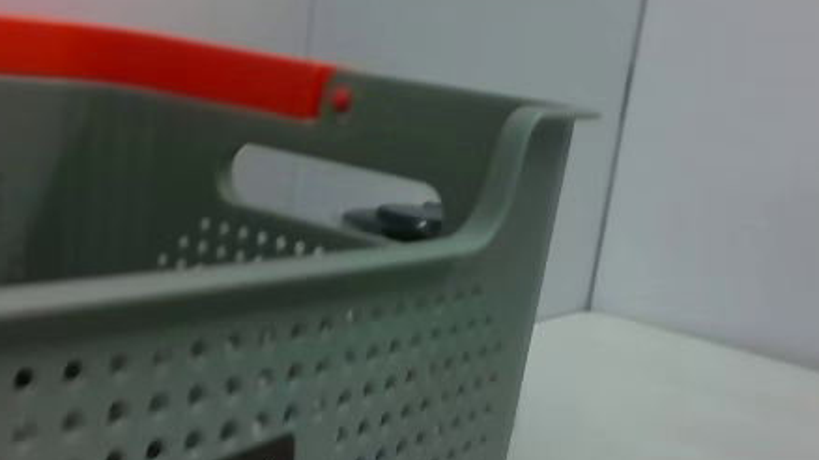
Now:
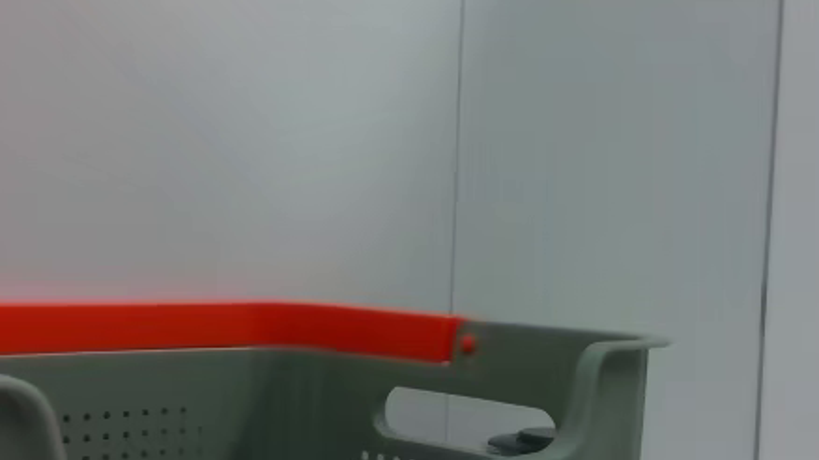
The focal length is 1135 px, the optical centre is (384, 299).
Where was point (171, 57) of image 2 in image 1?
out of view
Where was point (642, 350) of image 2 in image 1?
[568, 122]
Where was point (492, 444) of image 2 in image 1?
[350, 219]
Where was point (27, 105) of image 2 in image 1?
out of view
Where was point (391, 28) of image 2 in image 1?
out of view
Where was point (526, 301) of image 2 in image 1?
[391, 60]
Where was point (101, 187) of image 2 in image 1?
out of view
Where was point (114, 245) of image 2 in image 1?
out of view
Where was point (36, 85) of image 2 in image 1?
out of view
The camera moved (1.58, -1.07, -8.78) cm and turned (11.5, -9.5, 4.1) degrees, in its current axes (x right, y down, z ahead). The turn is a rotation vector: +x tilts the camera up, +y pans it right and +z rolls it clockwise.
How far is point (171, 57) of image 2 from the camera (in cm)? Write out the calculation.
In image 1: out of view, so can't triangulate
Depth by eye ≈ 57.8 cm
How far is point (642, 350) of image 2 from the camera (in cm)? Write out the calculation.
In image 1: (568, 122)
Lens distortion: small
Corrected for the turn = (568, 122) rotated by (-11.5, 9.5, -4.1) degrees = (760, 329)
Shift in x = 760 - 642 = 118 px
Pixels from centre = 760 - 384 = 376 px
Depth = (focal length × move right - pixels from centre × move ahead) / shift = (1135 × 1.58 - 376 × (-8.78)) / 118 = (1793.3 - (-3301.28)) / 118 = 5094.58 / 118 = 43.2 cm
